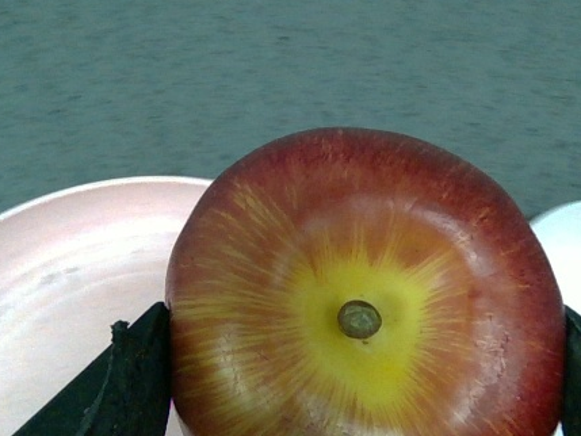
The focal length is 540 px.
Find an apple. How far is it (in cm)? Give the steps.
Pixel: (363, 294)
Edge pixels: (172, 335), (564, 335)
Span in the image = 564 - 172 = 392 px
True span ≈ 6.6 cm
Depth = focal length · true span / span in the image = 540 · 6.6 / 392 = 9.1 cm
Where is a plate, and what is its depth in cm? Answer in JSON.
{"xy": [2, 317], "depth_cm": 20.4}
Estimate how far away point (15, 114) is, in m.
0.257
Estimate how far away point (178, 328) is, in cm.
9.2
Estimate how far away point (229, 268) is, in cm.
8.9
